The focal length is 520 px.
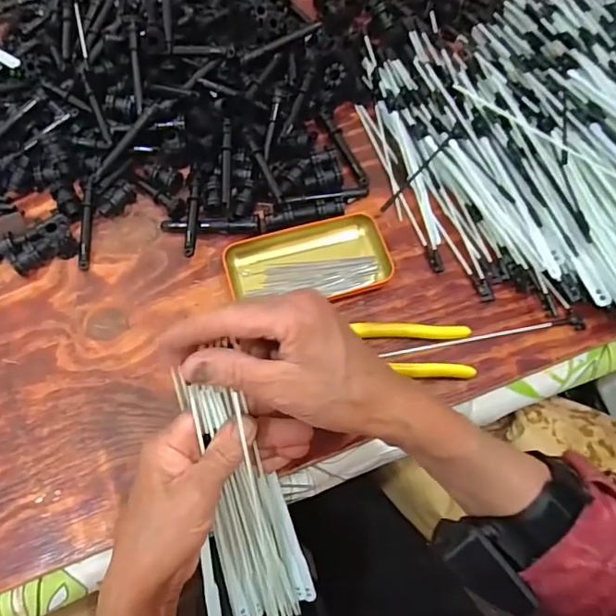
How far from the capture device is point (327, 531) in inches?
25.63

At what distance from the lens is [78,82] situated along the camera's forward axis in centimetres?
52.7

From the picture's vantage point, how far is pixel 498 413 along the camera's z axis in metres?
0.460

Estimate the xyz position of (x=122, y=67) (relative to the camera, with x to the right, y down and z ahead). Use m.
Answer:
(-0.190, -0.245, 0.525)

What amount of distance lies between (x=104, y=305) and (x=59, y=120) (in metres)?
0.203

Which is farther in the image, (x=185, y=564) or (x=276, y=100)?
(x=276, y=100)

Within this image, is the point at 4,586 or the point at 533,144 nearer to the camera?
the point at 4,586

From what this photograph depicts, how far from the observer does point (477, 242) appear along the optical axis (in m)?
0.496

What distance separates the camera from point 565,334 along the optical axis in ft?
1.534

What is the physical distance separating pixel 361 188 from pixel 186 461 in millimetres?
328

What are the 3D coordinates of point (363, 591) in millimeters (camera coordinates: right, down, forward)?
(65, 336, 609)

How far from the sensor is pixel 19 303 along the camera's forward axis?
461 millimetres

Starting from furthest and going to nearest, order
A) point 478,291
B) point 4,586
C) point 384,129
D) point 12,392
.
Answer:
1. point 384,129
2. point 478,291
3. point 12,392
4. point 4,586

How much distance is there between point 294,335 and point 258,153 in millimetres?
283

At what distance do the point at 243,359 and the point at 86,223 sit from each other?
11.43 inches

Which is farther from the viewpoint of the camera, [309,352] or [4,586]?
[4,586]

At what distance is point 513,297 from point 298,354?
26.9 centimetres

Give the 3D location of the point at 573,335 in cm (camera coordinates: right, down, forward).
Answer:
(22.7, 2.5, 46.7)

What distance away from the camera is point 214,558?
1.319 feet

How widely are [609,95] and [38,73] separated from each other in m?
0.531

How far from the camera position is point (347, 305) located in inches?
18.34

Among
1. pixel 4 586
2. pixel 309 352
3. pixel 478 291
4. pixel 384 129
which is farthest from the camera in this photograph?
pixel 384 129

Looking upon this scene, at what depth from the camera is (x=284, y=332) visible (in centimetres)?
28.9
